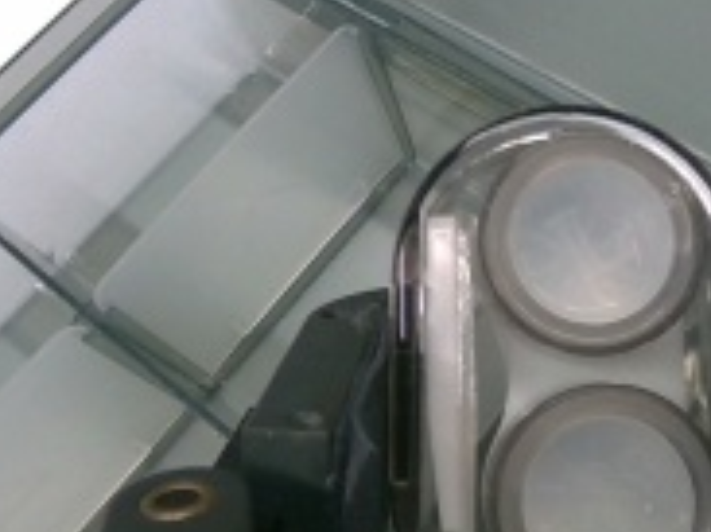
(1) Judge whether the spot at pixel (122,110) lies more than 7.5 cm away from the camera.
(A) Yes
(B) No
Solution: A
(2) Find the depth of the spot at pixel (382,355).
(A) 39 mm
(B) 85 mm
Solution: B
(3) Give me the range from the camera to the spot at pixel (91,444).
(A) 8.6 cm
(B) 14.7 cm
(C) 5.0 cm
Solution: B
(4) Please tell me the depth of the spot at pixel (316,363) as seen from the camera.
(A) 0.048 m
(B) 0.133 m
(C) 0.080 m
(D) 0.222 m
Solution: C
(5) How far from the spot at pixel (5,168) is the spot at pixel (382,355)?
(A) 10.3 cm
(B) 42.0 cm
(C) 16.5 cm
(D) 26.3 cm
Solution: A
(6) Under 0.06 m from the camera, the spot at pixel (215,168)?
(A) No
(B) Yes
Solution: A
